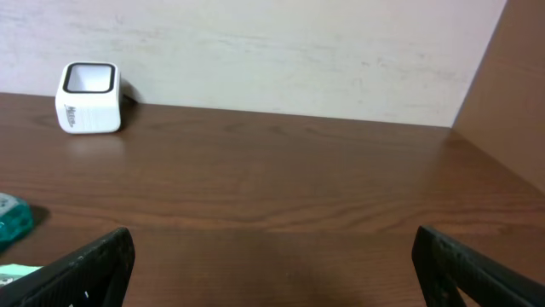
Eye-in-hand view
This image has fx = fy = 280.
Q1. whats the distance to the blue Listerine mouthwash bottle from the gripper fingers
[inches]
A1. 11.6 inches

